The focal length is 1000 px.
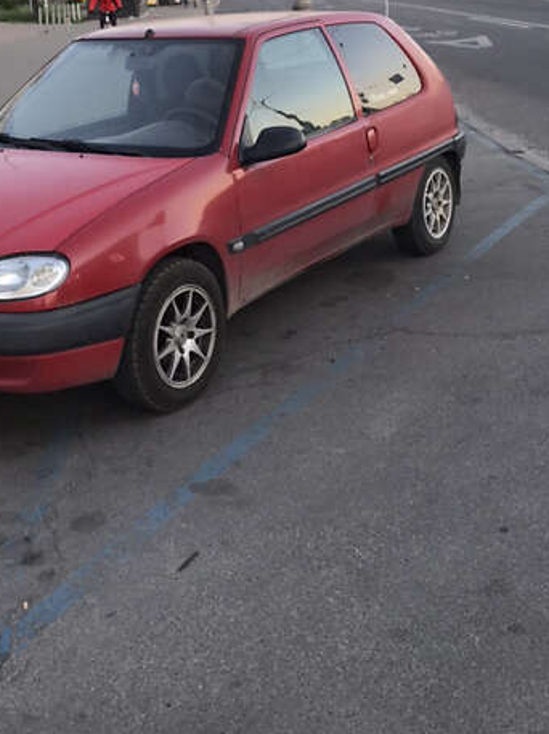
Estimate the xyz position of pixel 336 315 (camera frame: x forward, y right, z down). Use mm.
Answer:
(5390, 331, -279)

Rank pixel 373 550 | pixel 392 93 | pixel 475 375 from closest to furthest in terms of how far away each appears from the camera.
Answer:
pixel 373 550
pixel 475 375
pixel 392 93

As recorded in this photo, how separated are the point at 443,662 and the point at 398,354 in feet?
7.39

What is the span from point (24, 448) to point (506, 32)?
21827 millimetres

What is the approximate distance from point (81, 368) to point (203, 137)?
1266mm

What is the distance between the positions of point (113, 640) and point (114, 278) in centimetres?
143

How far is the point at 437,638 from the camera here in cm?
286

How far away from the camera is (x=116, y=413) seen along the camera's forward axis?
4283 millimetres

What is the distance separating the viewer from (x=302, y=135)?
4.66m

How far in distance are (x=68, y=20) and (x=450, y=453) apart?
4958 centimetres

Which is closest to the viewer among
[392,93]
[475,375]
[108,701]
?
[108,701]

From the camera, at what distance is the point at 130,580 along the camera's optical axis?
315cm

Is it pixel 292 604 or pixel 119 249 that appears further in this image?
pixel 119 249

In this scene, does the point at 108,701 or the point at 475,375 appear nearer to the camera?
the point at 108,701

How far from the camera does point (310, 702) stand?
2.63 meters

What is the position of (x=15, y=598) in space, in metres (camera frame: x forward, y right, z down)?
(3.07, -0.79, 0.69)

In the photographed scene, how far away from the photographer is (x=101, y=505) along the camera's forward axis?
3.58 m

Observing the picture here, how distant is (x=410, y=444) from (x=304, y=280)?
2.21m

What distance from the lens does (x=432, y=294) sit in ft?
18.6

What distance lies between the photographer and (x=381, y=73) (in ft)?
18.4

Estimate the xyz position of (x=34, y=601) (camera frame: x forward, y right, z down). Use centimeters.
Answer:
(306, -72, 70)

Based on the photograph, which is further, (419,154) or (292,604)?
(419,154)

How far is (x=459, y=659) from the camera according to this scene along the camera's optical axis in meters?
2.78
